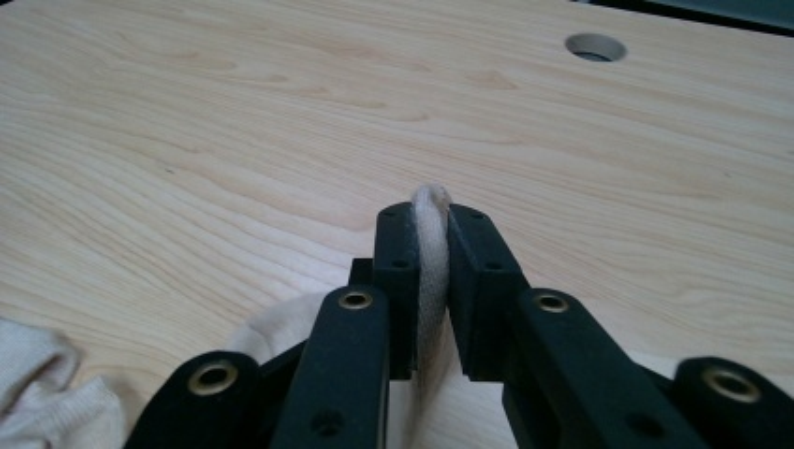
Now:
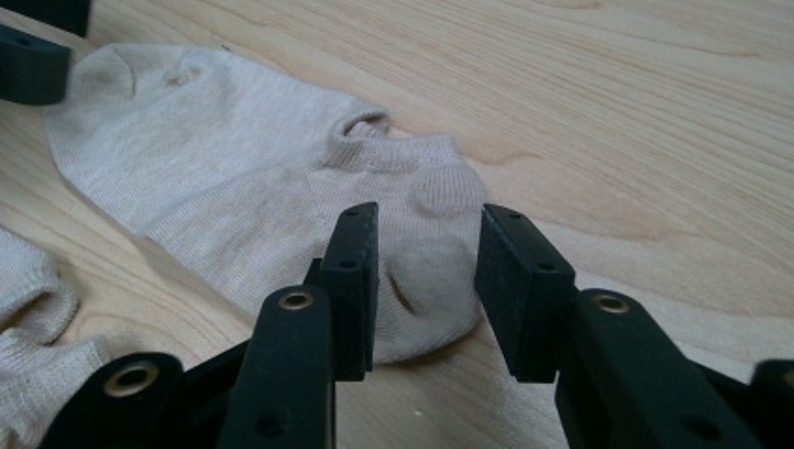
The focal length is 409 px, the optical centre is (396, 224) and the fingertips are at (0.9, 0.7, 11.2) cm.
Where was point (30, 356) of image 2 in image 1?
[50, 398]
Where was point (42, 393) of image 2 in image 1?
[68, 414]
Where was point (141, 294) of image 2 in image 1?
[126, 349]
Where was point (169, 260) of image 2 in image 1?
[143, 324]
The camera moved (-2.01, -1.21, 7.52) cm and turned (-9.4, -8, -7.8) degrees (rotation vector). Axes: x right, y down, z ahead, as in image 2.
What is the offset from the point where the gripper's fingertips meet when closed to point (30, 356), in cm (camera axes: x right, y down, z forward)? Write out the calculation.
Same point in image 1: (50, 398)
Lens distortion: small
Without the rotation = (50, 398) rotated by (9.4, 8, 7.8) degrees = (137, 273)
Disparity in x = 137 - 30 = 107 px
Pixels from centre = 137 - 396 = -259 px
Depth = (focal length * move right - pixels from centre * move ahead) / disparity = (409 * (-2.01) - (-259) * 7.52) / 107 = (-822.09 - (-1947.68)) / 107 = 1125.59 / 107 = 10.5 cm
Right of the camera = (x - centre x) * depth / focal length = (30 - 396) * 10.5 / 409 = -9.4 cm
Down from the camera = (y - centre y) * depth / focal length = (356 - 224) * 10.5 / 409 = 3.4 cm
From the fingertips = (right, down, depth) - fingertips = (-9.4, 3.4, 10.5) - (0.9, 0.7, 11.2) = (-10.3, 2.7, -0.7) cm
Is that point where the fingertips would close? no
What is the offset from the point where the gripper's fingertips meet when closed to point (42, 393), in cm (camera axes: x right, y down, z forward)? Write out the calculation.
Same point in image 1: (68, 414)
Lens distortion: small
Without the rotation = (68, 414) rotated by (9.4, 8, 7.8) degrees = (151, 289)
Disparity in x = 151 - 42 = 109 px
Pixels from centre = 151 - 396 = -245 px
Depth = (focal length * move right - pixels from centre * move ahead) / disparity = (409 * (-2.01) - (-245) * 7.52) / 109 = (-822.09 - (-1842.4)) / 109 = 1020.31 / 109 = 9.4 cm
Right of the camera = (x - centre x) * depth / focal length = (42 - 396) * 9.4 / 409 = -8.1 cm
Down from the camera = (y - centre y) * depth / focal length = (393 - 224) * 9.4 / 409 = 3.9 cm
From the fingertips = (right, down, depth) - fingertips = (-8.1, 3.9, 9.4) - (0.9, 0.7, 11.2) = (-9.0, 3.2, -1.8) cm
Is that point where the fingertips would close? no
